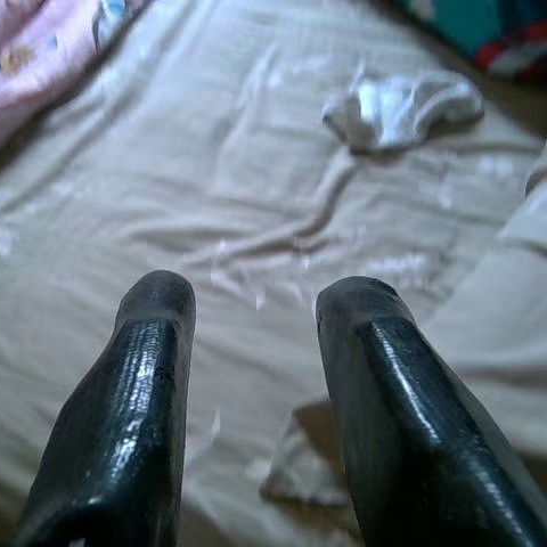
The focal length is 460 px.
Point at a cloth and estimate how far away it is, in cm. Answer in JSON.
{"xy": [401, 107], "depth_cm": 62.0}
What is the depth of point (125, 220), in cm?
52.4
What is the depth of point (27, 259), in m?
0.487
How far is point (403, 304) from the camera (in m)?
0.082
